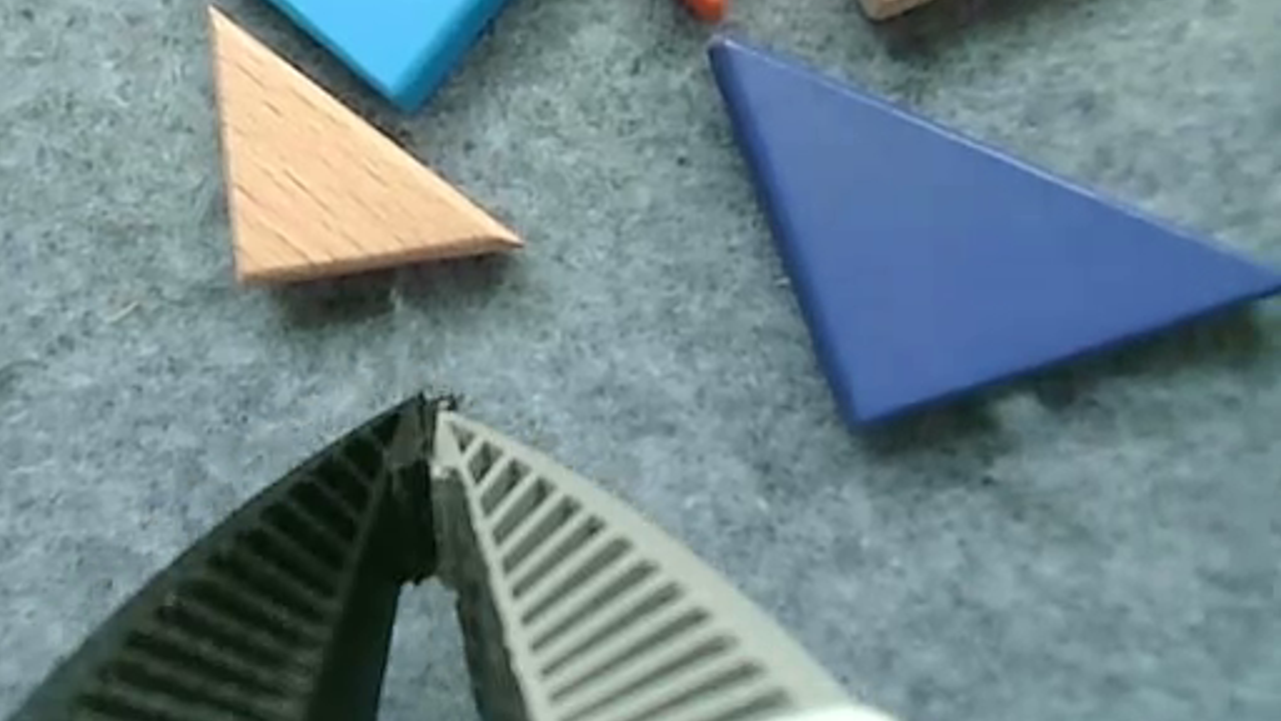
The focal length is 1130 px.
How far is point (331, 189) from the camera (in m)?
0.134
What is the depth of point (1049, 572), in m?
0.127
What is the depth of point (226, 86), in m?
0.137
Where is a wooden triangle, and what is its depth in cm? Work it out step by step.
Location: (318, 166)
Edge pixels: (251, 279), (368, 123)
Apparent size = √((368 − 251)² + (279 − 123)²) = 195 px
Actual size ≈ 2.3 cm
Distance = focal length × actual size ÷ apparent size = 1130 × 2.3 ÷ 195 = 13.3 cm
